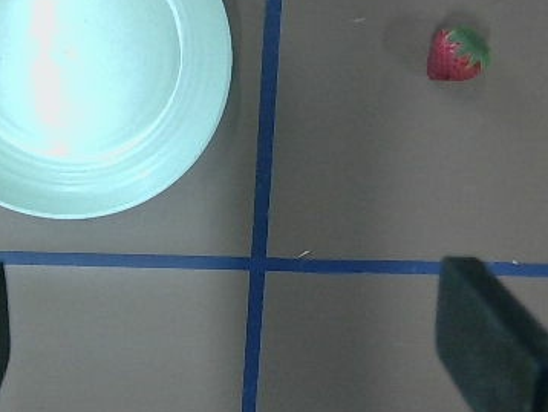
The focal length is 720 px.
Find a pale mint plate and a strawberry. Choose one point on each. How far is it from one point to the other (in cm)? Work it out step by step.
Pale mint plate: at (60, 48), depth ≈ 42.7 cm
Strawberry: at (458, 57), depth ≈ 39.7 cm
Offset across the image ≈ 22.6 cm
Depth offset = 42.7 − 39.7 = 3.0 cm
Total distance = √(offset across the image² + depth offset²) = √(22.6² + 3.0²) = 22.8 cm
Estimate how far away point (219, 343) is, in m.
0.489
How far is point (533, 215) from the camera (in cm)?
45.5
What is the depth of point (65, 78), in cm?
43.2
